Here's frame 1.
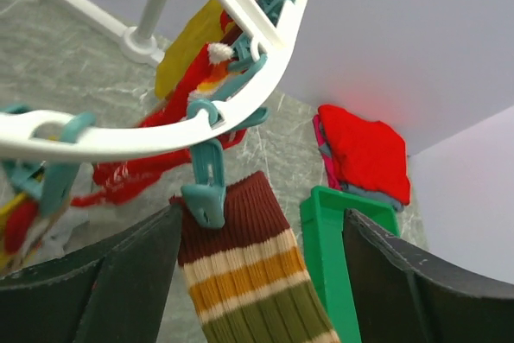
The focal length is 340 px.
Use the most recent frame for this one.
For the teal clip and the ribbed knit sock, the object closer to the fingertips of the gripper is the teal clip.
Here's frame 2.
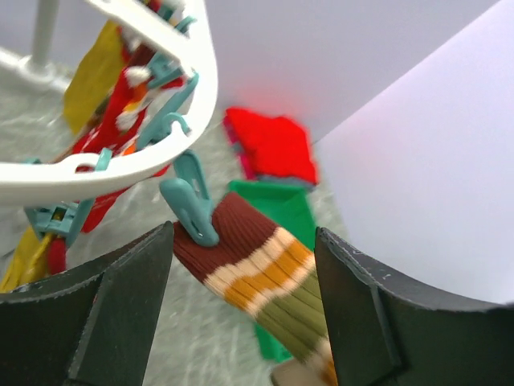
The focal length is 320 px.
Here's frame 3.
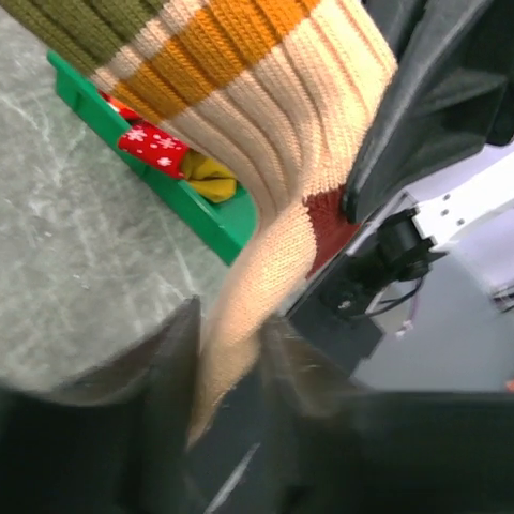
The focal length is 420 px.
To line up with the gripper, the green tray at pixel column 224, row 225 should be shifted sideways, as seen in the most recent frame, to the right.
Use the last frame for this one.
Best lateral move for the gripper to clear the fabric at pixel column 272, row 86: left.
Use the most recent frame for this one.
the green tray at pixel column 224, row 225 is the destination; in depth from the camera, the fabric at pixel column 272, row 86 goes farther
